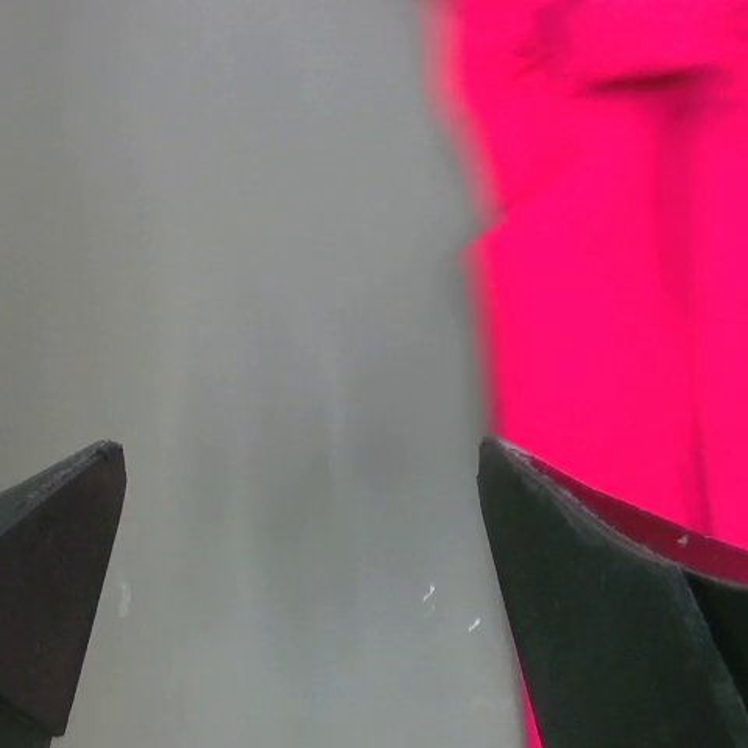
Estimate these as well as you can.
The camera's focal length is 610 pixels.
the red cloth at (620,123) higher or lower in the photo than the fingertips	Higher.
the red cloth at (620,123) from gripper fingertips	22.6 centimetres.
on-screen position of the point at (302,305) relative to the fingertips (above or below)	Above.
